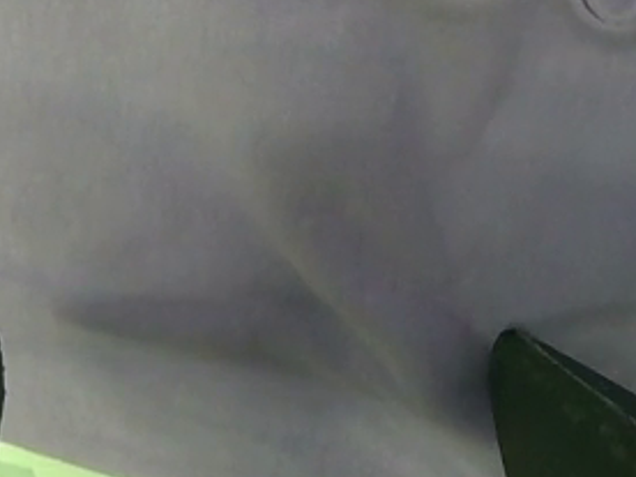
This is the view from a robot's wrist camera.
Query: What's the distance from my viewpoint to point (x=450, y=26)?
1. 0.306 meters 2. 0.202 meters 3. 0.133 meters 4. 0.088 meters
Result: 3
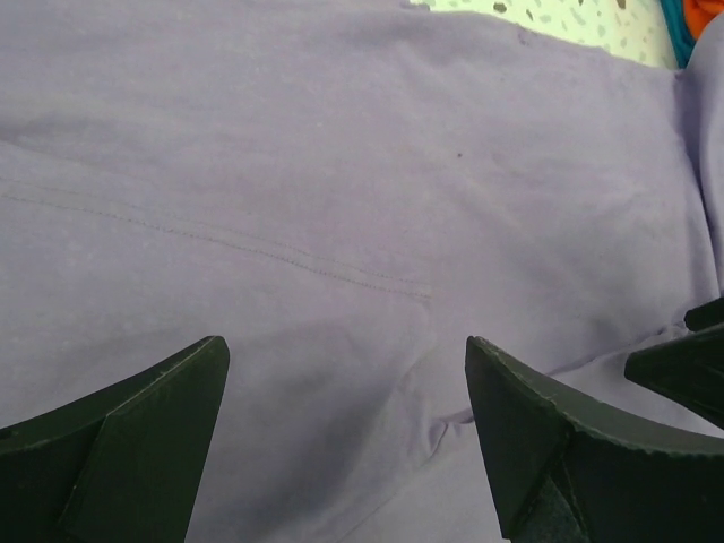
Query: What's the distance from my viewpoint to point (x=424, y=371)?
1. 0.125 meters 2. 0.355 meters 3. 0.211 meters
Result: 3
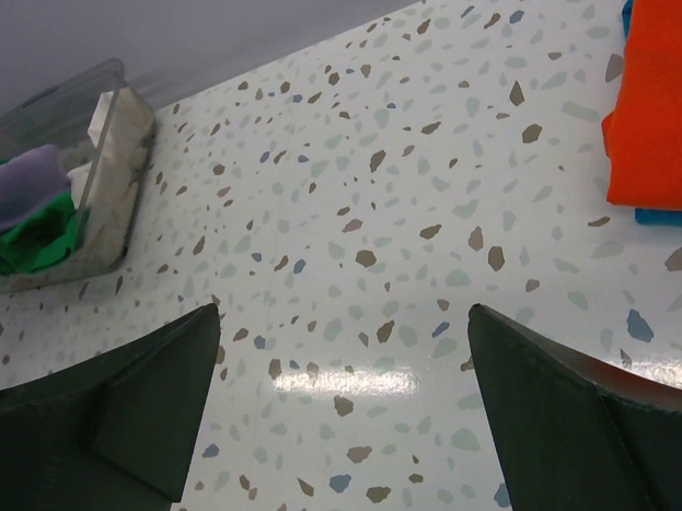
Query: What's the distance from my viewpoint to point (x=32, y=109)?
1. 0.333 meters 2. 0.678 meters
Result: 2
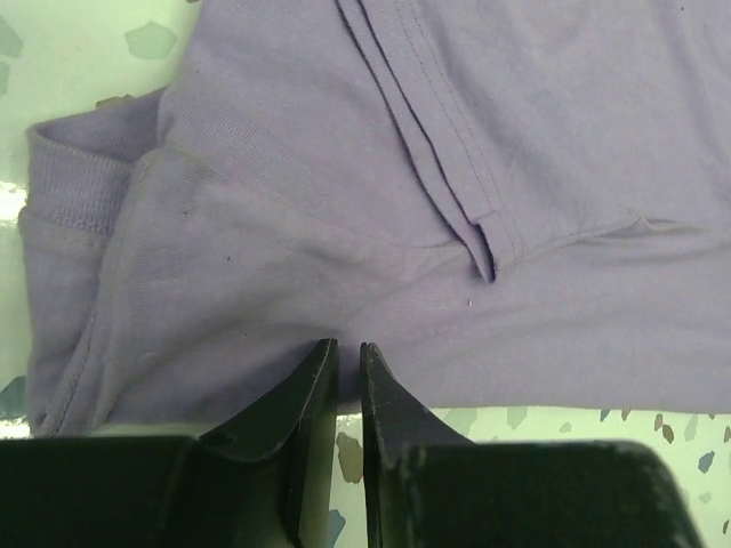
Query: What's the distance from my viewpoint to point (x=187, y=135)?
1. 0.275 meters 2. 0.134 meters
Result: 2
